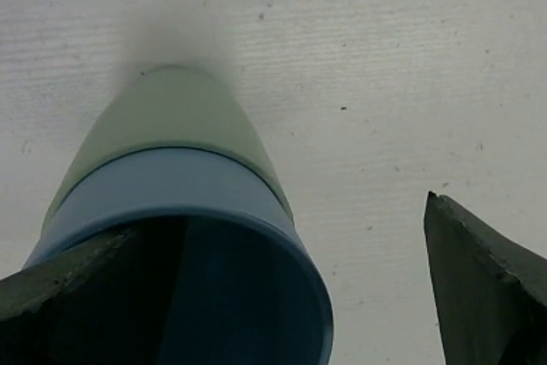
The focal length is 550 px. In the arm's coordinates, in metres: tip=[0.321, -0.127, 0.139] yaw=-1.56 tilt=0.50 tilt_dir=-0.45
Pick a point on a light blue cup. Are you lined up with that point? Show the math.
Light blue cup: pixel (247, 340)
Where the gripper would land: (246, 87)
Gap right in the picture ≈ -0.015 m
Gap up in the picture ≈ -0.041 m
Picture right, in the arm's axes = (cos(yaw), sin(yaw)) = (cos(-1.56), sin(-1.56)) = (0.011, -1.000)
Picture up, in the arm's axes = (-sin(yaw), cos(yaw)) = (1.000, 0.011)
Move = gap right × picture right + gap up × picture up = -0.015 × (0.011, -1.000) + (-0.041) × (1.000, 0.011) = (-0.041, 0.015) m
New position = tip + move = (0.321, -0.127) + (-0.041, 0.015) = (0.280, -0.112) m
Length of the move = √((-0.041)² + 0.015²) = 0.044 m
Lined up (within 0.02 m)? 0.044 ≥ 0.02, so no
